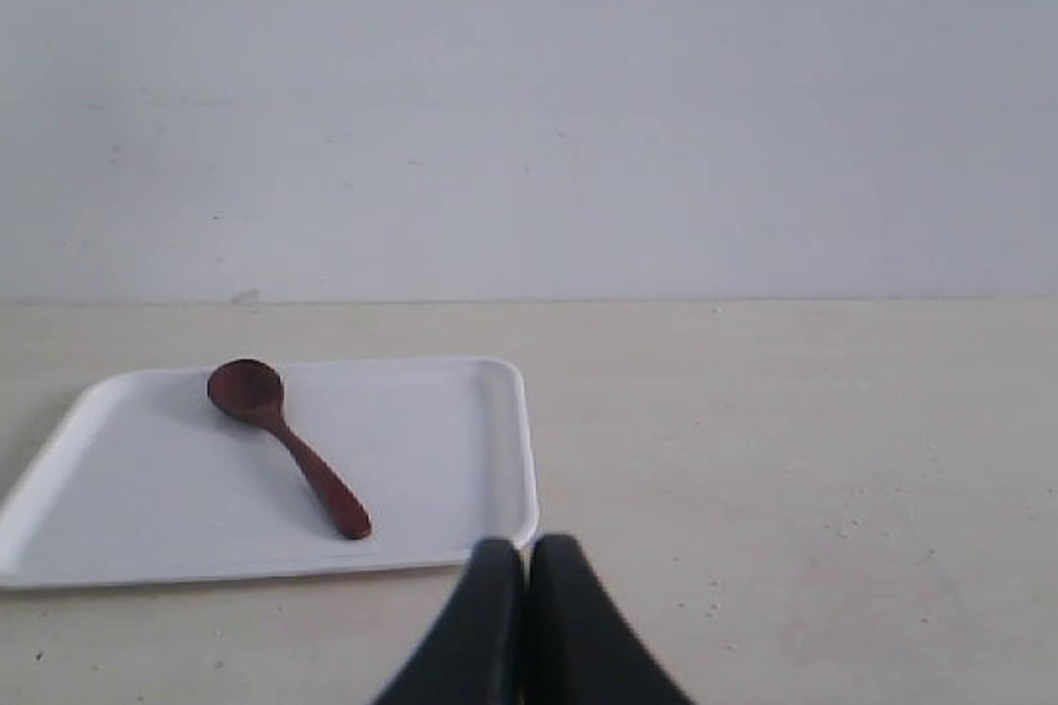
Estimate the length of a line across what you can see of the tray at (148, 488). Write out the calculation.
True size ≈ 25.9 cm
Edges: (18, 484), (530, 457)
Size in the image = √((530 − 18)² + (484 − 457)²) = 513 px
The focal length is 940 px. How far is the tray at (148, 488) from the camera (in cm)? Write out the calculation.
Depth = focal length × true size ÷ size in the image = 940 × 25.9 ÷ 513 = 47.5 cm
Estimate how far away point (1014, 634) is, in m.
0.397
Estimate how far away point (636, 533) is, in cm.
45.8
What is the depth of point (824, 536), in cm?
45.4
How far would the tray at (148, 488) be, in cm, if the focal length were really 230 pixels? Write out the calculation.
Depth = focal length × true size ÷ size in the image = 230 × 25.9 ÷ 513 = 11.6 cm
